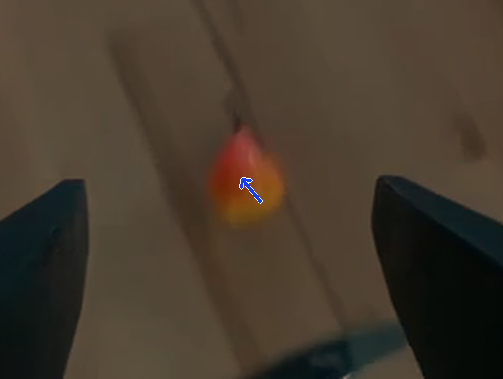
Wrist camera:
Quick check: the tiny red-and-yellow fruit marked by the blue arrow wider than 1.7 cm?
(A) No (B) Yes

B

